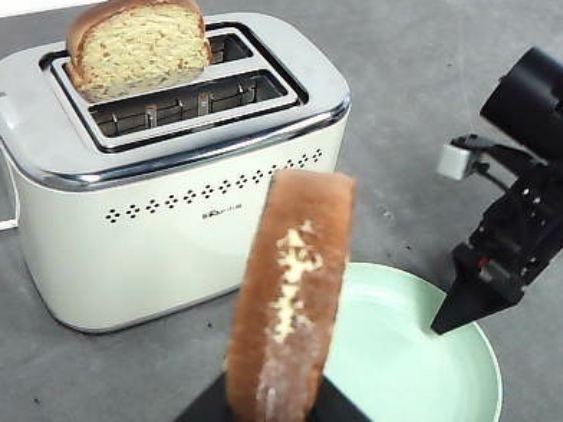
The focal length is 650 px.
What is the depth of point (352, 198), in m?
0.110
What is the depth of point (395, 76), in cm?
83.0
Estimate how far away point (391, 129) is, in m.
0.756
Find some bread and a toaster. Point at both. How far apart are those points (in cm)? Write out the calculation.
Bread: at (292, 294), depth ≈ 9.9 cm
Toaster: at (167, 180), depth ≈ 40.9 cm
Offset in the image plane ≈ 8.5 cm
Depth offset = 40.9 − 9.9 = 31.0 cm
Total distance = √(offset in the image plane² + depth offset²) = √(8.5² + 31.0²) = 32.1 cm
